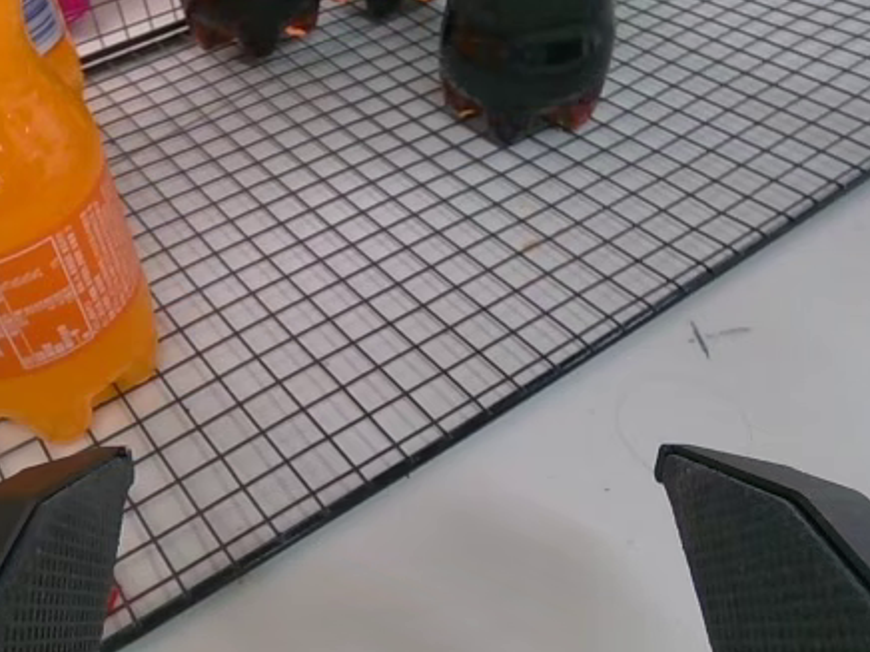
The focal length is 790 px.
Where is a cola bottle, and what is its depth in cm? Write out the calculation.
Position in the image: (529, 24)
Opposite edges: (444, 26), (613, 29)
Apparent size = √((613 - 444)² + (29 - 26)²) = 169 px
Physical size ≈ 5.4 cm
Depth = focal length · physical size / apparent size = 790 · 5.4 / 169 = 25.2 cm
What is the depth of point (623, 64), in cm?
30.3
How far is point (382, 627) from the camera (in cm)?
16.9
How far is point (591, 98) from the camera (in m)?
0.266
